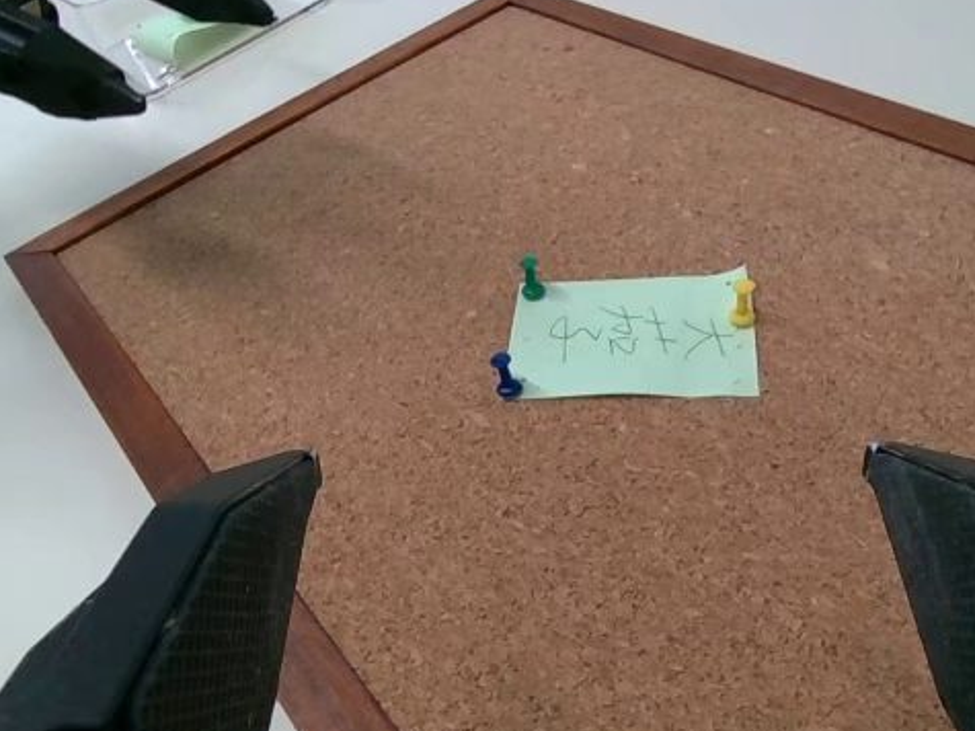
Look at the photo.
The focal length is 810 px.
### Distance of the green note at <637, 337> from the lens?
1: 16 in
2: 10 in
2

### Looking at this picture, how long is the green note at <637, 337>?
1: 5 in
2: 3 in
2

